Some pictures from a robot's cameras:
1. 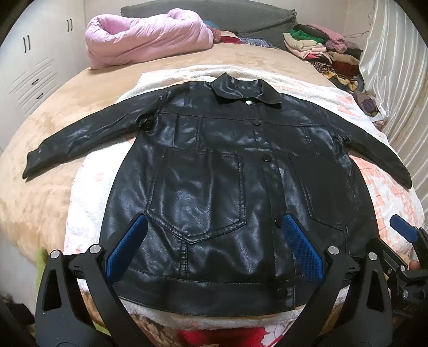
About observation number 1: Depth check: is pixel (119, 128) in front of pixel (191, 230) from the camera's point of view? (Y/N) N
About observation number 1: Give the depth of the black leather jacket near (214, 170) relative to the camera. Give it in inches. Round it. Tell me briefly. Looks like 10 inches.
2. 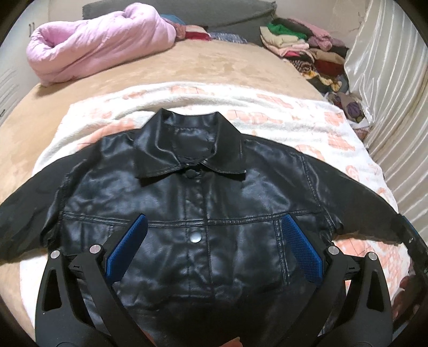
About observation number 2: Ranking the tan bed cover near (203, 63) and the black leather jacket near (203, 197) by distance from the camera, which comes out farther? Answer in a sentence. The tan bed cover is more distant.
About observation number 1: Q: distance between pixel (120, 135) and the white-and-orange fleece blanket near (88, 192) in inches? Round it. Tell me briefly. Just about 6 inches.
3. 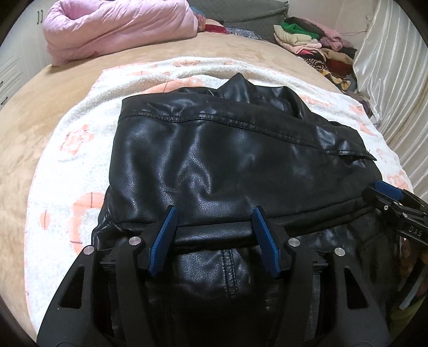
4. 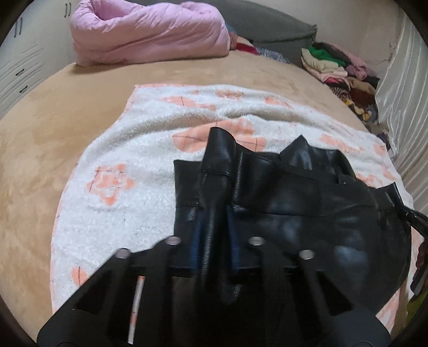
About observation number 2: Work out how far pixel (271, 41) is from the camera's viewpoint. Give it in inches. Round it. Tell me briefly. About 45 inches from the camera.
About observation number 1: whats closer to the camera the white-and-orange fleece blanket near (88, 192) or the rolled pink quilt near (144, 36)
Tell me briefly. Should be the white-and-orange fleece blanket.
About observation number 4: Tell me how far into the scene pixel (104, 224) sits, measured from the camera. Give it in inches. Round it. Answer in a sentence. It's 5 inches away.
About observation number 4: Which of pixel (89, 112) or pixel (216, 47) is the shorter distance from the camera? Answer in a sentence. Pixel (89, 112) is closest.
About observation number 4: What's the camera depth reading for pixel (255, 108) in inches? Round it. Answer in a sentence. That's 12 inches.
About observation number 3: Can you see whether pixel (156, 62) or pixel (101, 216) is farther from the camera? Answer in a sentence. It's pixel (156, 62).
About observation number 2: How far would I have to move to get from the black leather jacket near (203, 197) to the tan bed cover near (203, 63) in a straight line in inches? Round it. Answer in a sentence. The distance is about 26 inches.
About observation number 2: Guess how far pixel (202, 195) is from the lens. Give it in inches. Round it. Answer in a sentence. Its depth is about 10 inches.
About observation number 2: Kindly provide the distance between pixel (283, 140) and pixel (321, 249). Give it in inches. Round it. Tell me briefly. Looks like 13 inches.
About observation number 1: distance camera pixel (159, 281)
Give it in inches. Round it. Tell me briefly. Estimated at 6 inches.
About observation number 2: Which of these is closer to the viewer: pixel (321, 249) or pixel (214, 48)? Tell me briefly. Going with pixel (321, 249).
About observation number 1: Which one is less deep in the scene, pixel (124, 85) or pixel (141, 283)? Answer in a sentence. It's pixel (141, 283).
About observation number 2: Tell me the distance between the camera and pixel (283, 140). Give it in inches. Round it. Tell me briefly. Around 14 inches.
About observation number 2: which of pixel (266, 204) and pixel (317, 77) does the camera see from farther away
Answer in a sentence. Pixel (317, 77) is the farther one.
